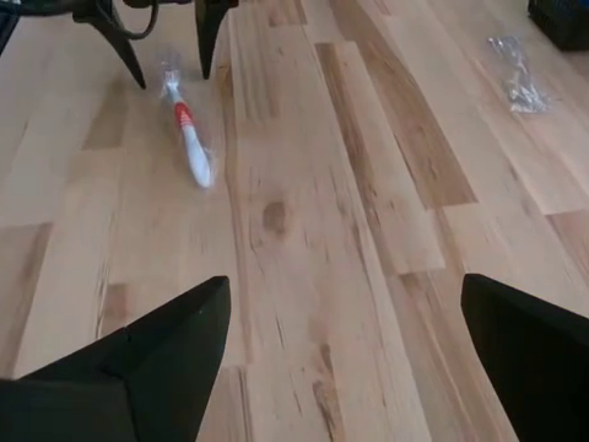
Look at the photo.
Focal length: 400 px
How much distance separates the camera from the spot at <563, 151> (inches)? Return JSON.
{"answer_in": 12.7}

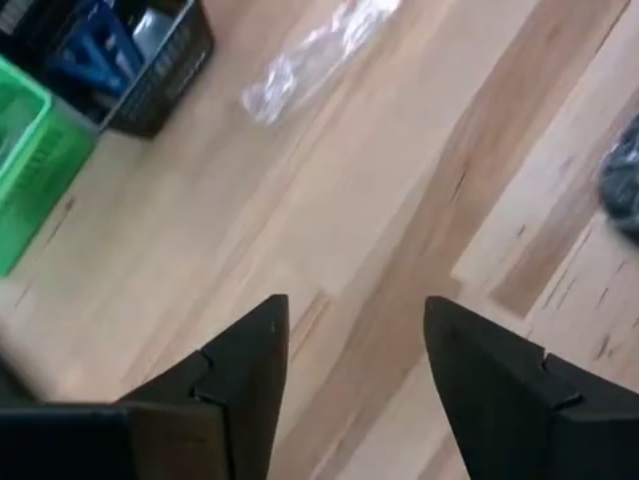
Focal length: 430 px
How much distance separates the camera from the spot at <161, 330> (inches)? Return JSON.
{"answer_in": 11.0}

